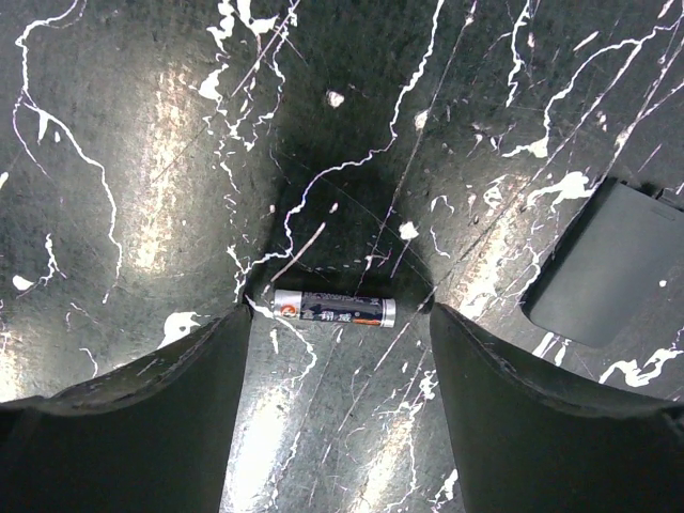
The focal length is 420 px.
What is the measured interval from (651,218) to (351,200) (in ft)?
0.336

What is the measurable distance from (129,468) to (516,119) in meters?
0.133

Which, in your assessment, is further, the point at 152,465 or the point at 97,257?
the point at 97,257

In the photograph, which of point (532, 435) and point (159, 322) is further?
point (159, 322)

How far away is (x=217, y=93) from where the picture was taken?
12.3 cm

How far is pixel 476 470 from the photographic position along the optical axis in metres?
0.099

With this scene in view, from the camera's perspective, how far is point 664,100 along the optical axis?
128 mm

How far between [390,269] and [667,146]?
0.322 ft

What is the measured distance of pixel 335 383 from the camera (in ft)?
0.551

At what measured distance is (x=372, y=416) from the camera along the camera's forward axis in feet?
0.577

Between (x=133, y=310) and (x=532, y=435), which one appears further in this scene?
(x=133, y=310)

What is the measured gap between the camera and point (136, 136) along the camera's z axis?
5.01 inches

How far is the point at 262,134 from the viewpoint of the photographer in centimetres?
12.8

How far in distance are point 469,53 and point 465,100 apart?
0.013 meters

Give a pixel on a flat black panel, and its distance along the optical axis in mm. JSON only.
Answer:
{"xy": [604, 267], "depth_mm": 148}

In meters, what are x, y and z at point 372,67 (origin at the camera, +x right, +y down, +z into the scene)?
(0.008, -0.056, 0.122)

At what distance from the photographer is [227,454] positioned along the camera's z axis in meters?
0.121

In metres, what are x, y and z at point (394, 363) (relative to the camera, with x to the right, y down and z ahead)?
(0.019, 0.041, 0.165)
